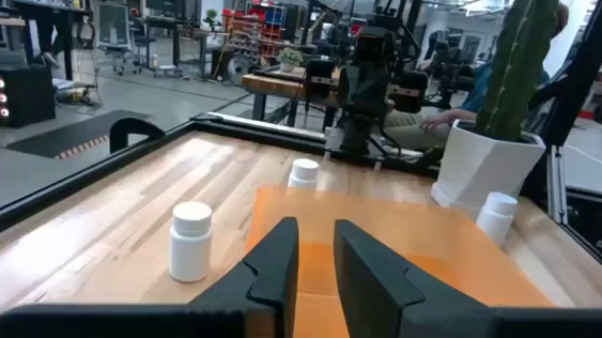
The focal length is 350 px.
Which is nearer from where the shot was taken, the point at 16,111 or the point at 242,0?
the point at 16,111

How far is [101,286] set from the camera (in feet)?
1.005

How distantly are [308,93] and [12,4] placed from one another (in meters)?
4.085

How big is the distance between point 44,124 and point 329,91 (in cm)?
360.3

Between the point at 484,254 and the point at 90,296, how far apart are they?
393 millimetres

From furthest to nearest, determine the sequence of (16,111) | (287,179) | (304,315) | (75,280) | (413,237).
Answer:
(16,111) → (287,179) → (413,237) → (75,280) → (304,315)

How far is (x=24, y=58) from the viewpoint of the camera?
3.283 meters

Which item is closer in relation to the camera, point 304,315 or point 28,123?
point 304,315

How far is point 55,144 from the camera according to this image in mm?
2776

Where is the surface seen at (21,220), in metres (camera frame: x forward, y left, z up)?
(0.373, 0.314, -0.058)

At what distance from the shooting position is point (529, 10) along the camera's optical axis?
19.28 inches

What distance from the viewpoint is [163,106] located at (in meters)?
3.661

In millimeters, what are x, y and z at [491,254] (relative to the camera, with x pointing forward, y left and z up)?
(367, -200, -90)

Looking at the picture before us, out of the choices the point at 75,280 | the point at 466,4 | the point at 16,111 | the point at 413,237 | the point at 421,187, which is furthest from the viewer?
the point at 466,4

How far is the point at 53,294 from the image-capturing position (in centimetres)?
28.6

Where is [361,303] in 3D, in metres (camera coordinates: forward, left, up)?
(0.078, -0.014, -0.030)

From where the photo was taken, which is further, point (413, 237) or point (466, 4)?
point (466, 4)

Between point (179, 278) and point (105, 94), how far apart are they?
422.1cm

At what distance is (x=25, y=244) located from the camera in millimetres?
339

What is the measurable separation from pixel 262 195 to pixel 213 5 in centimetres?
474.6

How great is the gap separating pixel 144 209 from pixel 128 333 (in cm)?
45.1

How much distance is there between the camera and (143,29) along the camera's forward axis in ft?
15.060

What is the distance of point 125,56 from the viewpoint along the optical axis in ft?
15.843
